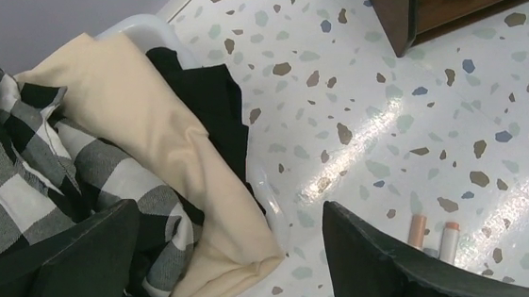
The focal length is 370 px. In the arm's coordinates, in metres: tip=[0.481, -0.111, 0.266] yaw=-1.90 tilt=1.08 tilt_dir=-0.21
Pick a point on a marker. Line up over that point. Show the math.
Marker: pixel (449, 242)
Spot straight below the gripper: (275, 218)
Error right in the image ≈ 0.155 m
Error up in the image ≈ -0.021 m
Image right, in the arm's axes = (cos(yaw), sin(yaw)) = (cos(-1.90), sin(-1.90)) = (-0.323, -0.946)
Image up, in the arm's axes = (-sin(yaw), cos(yaw)) = (0.946, -0.323)
Move = error right · image right + error up · image up = 0.155 · (-0.323, -0.946) + (-0.021) · (0.946, -0.323) = (-0.070, -0.140) m
Target = tip + move = (0.481, -0.111) + (-0.070, -0.140) = (0.411, -0.251) m
Length of the move = √((-0.070)² + (-0.140)²) = 0.157 m
Lined up before moving (within 0.02 m)? 0.157 ≥ 0.02, so no
